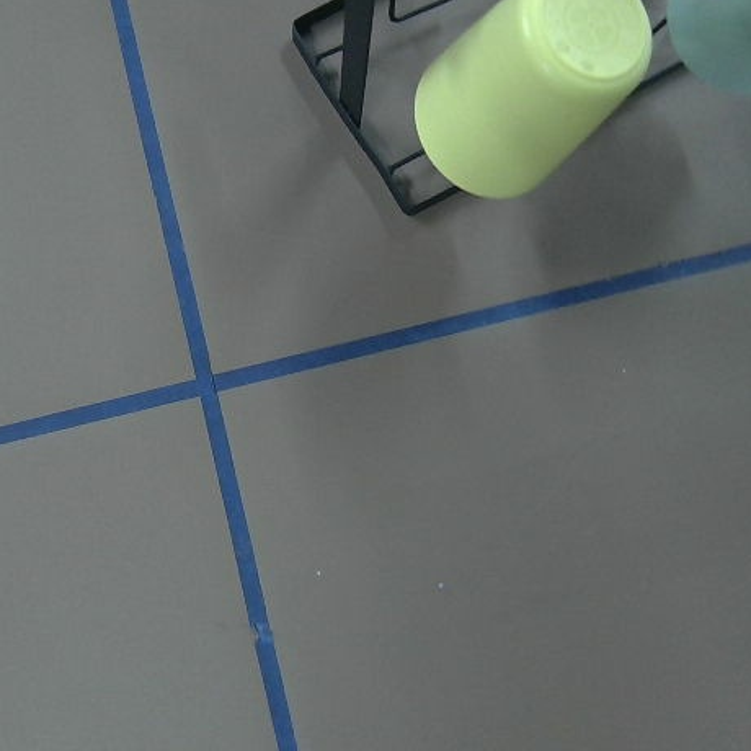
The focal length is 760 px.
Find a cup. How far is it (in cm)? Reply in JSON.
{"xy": [505, 105], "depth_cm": 29.7}
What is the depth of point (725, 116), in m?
0.441
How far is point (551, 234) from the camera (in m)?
0.432
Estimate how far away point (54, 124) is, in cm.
44.4
